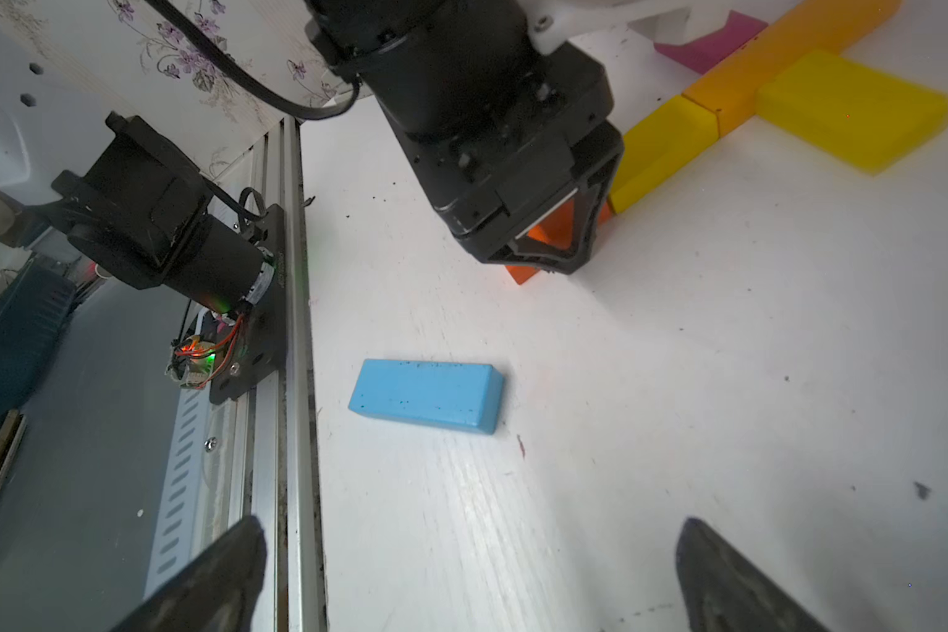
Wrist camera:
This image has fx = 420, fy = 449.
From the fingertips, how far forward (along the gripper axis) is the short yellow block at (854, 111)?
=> 0.12 m
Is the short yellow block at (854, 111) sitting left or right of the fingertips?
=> right
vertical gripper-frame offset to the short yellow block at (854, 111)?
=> up: 0.08 m
